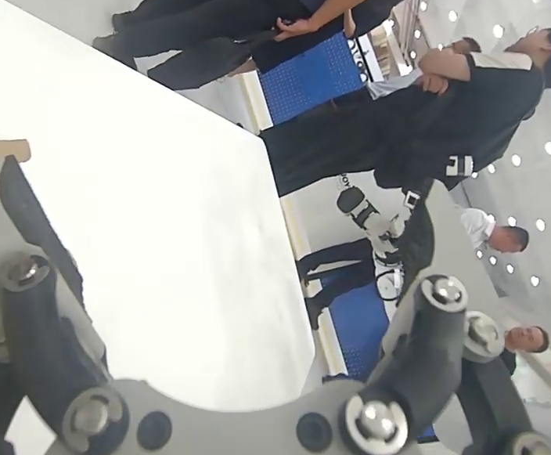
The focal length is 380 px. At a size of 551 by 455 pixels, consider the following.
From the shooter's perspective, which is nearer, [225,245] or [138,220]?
[138,220]

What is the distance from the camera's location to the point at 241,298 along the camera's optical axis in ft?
2.099

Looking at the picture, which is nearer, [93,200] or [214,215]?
[93,200]

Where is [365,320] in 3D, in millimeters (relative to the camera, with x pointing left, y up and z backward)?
(-805, -824, -3607)

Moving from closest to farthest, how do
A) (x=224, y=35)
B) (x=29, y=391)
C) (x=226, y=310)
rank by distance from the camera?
1. (x=29, y=391)
2. (x=226, y=310)
3. (x=224, y=35)

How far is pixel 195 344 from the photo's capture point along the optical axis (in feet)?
1.519

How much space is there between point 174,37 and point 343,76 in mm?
2483

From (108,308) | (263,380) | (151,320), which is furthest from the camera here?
(263,380)

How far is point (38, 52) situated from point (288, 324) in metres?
0.724

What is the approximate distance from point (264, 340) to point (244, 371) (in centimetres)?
11.9

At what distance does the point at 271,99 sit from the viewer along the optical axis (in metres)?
3.700

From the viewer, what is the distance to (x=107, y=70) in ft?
1.310

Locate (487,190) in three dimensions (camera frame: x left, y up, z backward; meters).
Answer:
(-3.277, 0.574, -6.025)

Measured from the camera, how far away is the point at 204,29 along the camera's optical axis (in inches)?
51.67

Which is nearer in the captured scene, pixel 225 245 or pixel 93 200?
pixel 93 200

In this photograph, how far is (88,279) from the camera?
0.305m

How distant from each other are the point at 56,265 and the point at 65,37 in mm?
355

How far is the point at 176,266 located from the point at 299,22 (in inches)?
45.11

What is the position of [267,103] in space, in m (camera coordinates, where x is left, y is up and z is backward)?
(0.077, 1.256, -3.718)

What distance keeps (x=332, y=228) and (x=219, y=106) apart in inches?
62.80

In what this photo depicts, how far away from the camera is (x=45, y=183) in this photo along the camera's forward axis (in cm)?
27.8

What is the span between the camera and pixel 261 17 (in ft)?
4.190

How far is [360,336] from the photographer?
3.636 meters
